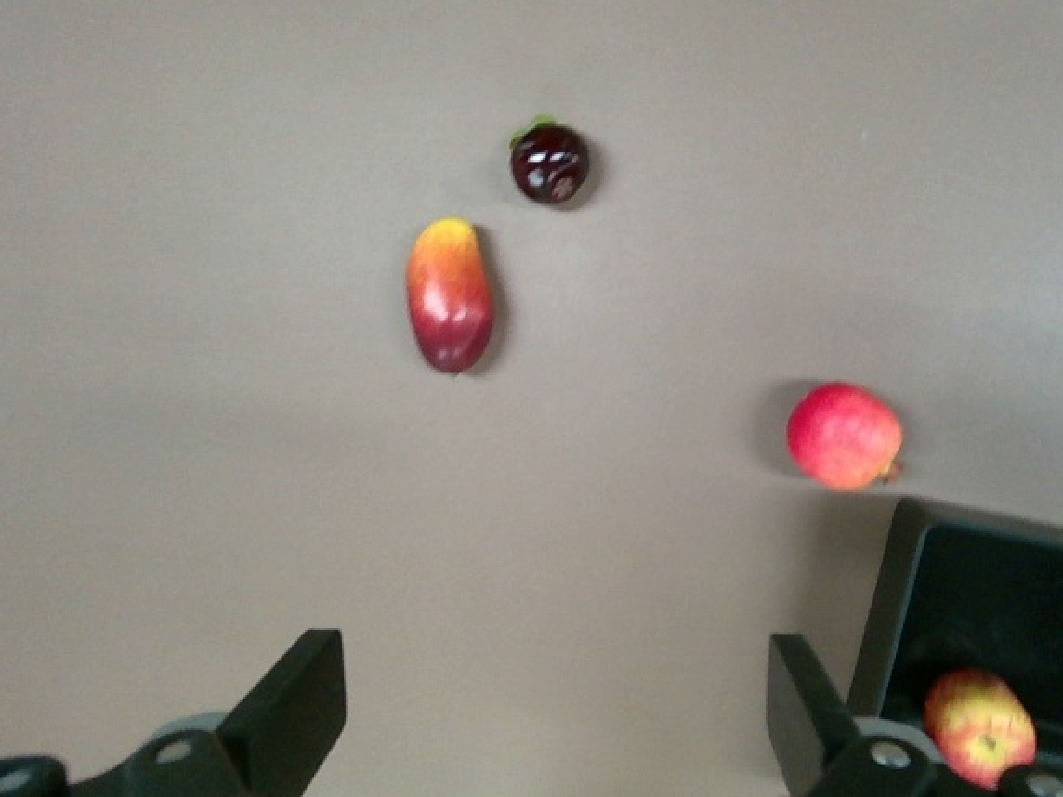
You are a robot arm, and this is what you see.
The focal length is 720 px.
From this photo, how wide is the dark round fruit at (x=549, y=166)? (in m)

0.059

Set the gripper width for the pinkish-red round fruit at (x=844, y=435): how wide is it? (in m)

0.080

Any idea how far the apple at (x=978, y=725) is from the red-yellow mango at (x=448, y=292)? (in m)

0.493

